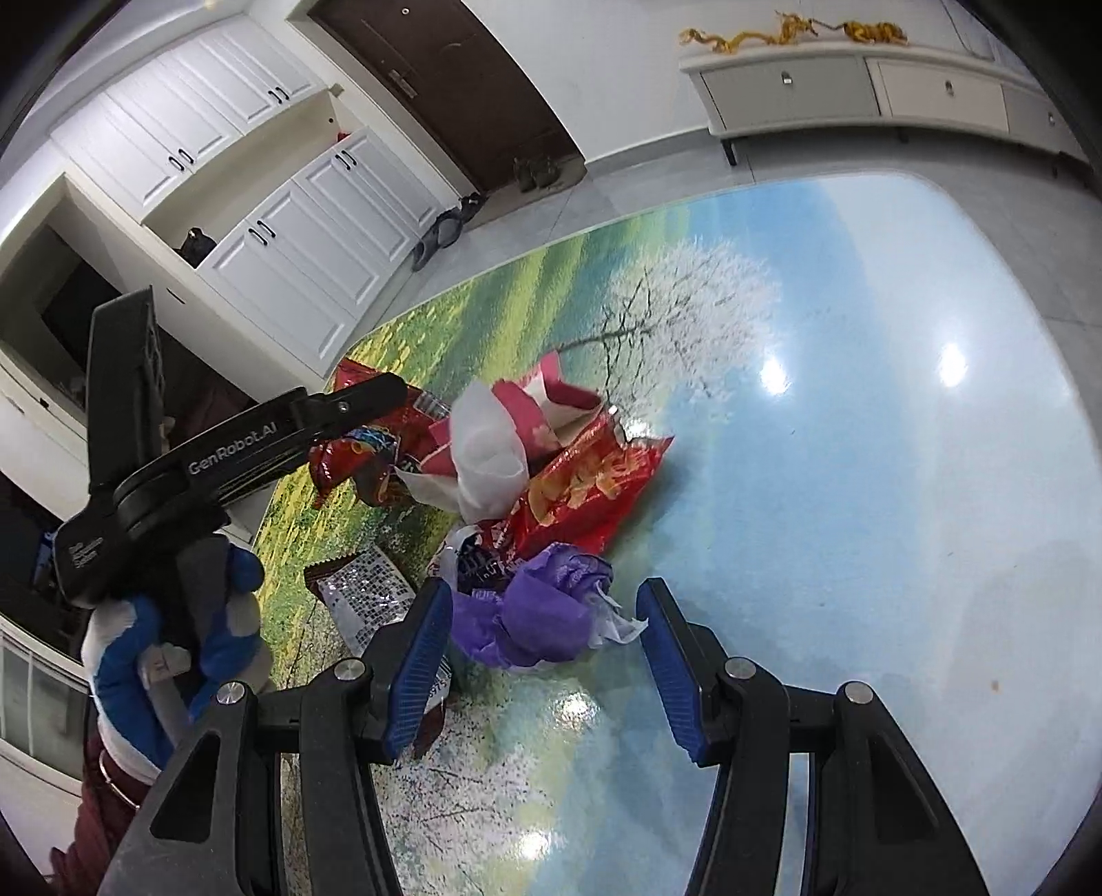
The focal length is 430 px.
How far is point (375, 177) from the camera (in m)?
1.826
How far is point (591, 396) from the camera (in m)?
0.159
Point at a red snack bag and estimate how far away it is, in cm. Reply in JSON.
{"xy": [587, 489], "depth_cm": 14.3}
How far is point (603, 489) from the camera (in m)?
0.141
